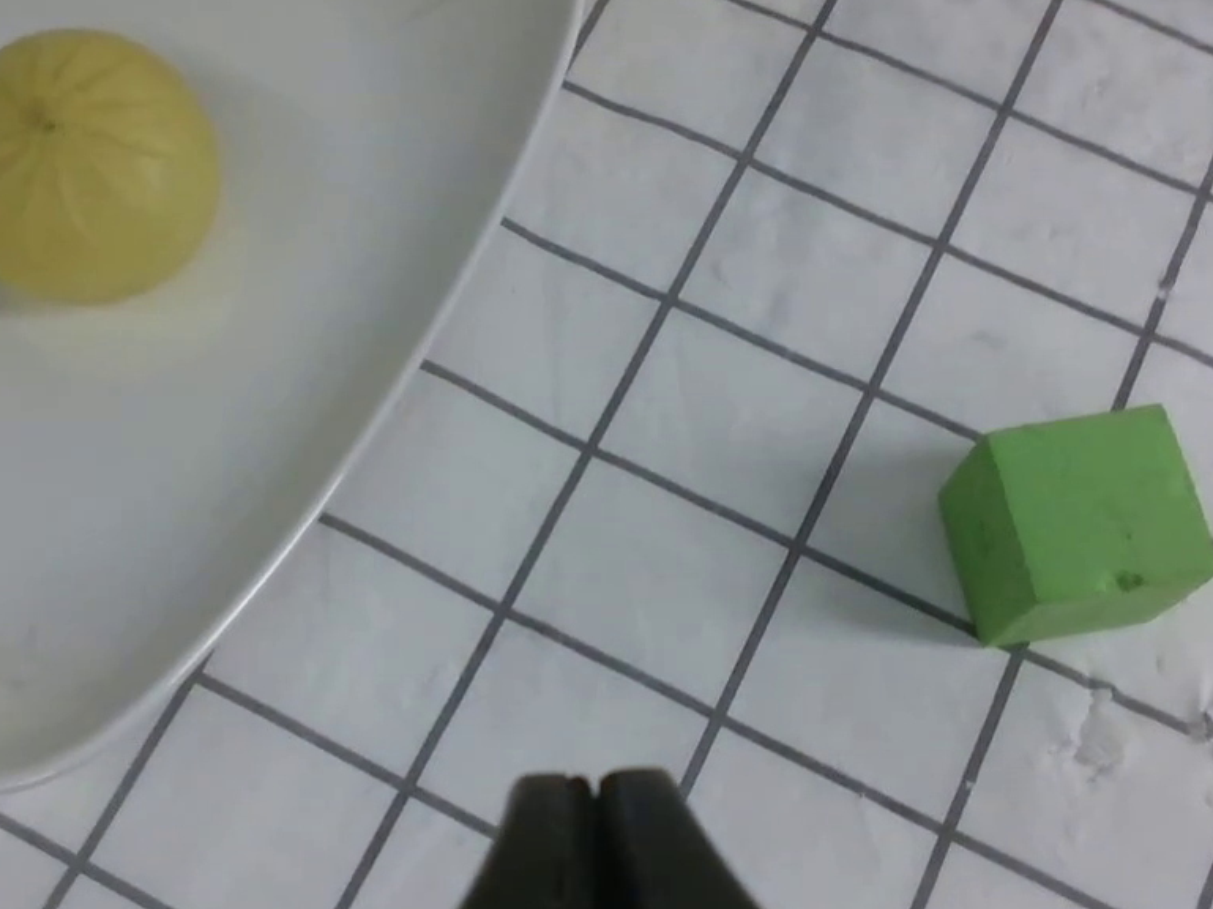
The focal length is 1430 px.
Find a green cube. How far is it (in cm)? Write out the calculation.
Pixel: (1071, 505)
Opposite edges: (953, 556), (1195, 495)
Apparent size = sqrt((1195 - 953)^2 + (556 - 495)^2) = 250 px
Actual size ≈ 4.6 cm
Depth = focal length * actual size / apparent size = 1430 * 4.6 / 250 = 26.3 cm
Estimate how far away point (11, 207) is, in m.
0.278
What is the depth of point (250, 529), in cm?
28.2
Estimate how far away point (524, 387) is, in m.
0.308
